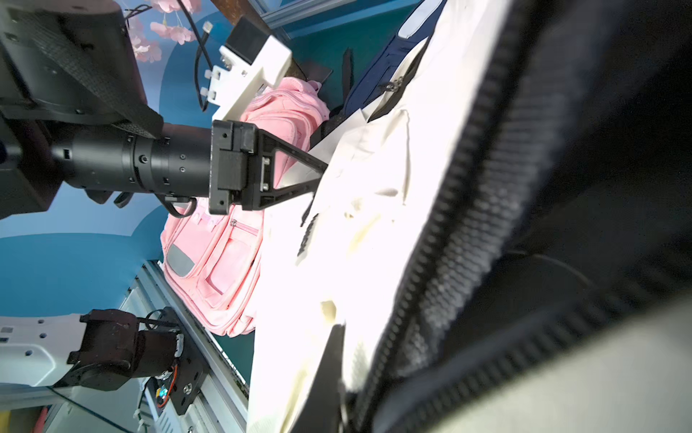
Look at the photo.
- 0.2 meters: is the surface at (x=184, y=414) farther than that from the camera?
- yes
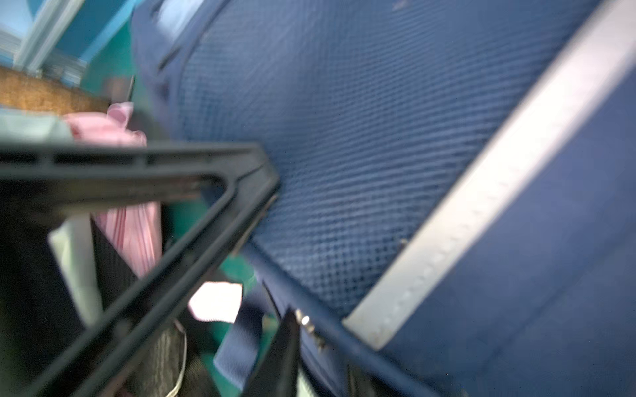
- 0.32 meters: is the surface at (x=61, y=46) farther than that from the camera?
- yes
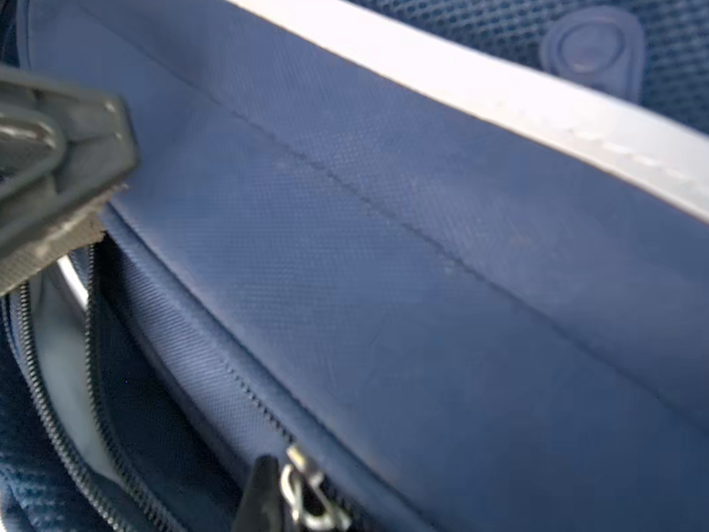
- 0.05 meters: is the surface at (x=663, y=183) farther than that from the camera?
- yes
